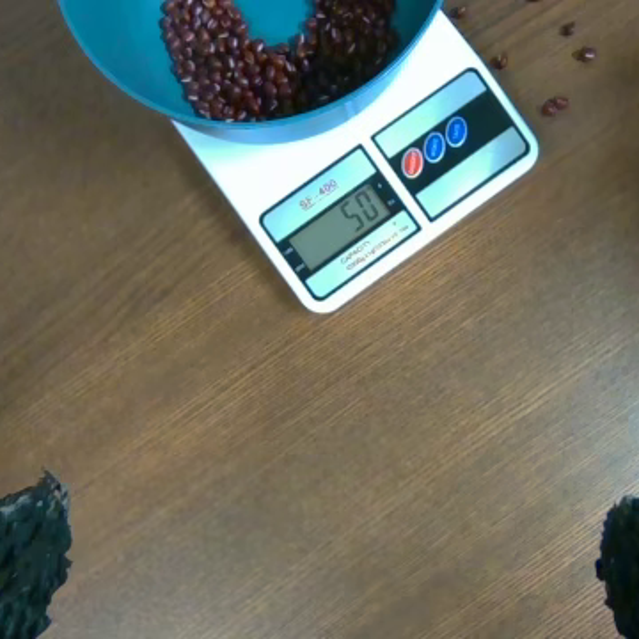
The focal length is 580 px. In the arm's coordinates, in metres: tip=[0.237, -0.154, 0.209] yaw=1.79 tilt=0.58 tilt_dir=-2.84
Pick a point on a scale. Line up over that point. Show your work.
Scale: pixel (347, 196)
Going straight down, the gripper lands at: (364, 432)
Offset right in the picture ≈ -0.009 m
Offset up in the picture ≈ 0.124 m
Picture right, in the arm's axes = (cos(yaw), sin(yaw)) = (cos(1.79), sin(1.79)) = (-0.217, 0.976)
Picture up, in the arm's axes = (-sin(yaw), cos(yaw)) = (-0.976, -0.217)
Move = offset right · picture right + offset up · picture up = -0.009 · (-0.217, 0.976) + 0.124 · (-0.976, -0.217) = (-0.119, -0.036) m
New position = tip + move = (0.237, -0.154) + (-0.119, -0.036) = (0.118, -0.190) m
Distance to move = √((-0.119)² + (-0.036)²) = 0.124 m
Lined up to begin with (within 0.02 m)? 0.124 ≥ 0.02, so no
